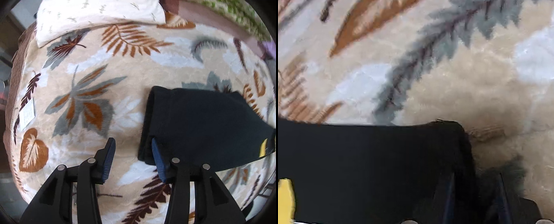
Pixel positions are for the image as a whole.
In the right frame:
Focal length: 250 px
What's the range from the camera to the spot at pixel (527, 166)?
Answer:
around 12.9 cm
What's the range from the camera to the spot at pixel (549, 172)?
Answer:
around 12.1 cm
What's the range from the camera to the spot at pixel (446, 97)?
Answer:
around 17.7 cm
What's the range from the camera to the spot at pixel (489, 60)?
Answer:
around 17.0 cm
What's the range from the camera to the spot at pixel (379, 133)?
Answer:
around 18.7 cm
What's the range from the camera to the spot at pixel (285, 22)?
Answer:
around 41.7 cm
